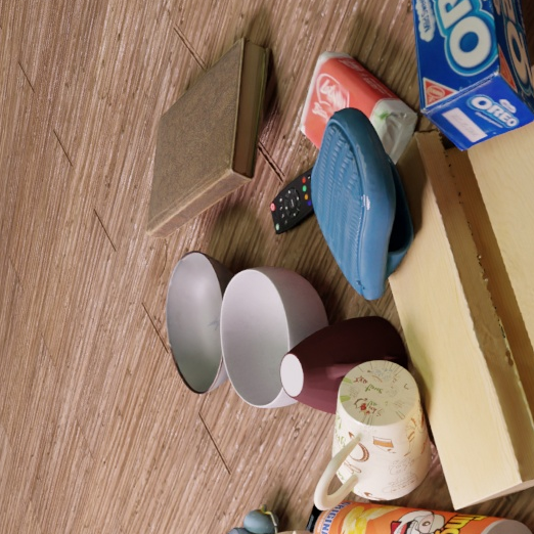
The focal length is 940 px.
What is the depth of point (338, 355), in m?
0.741
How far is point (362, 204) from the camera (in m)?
0.628
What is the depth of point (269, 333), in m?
0.853
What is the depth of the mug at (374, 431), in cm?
72.0
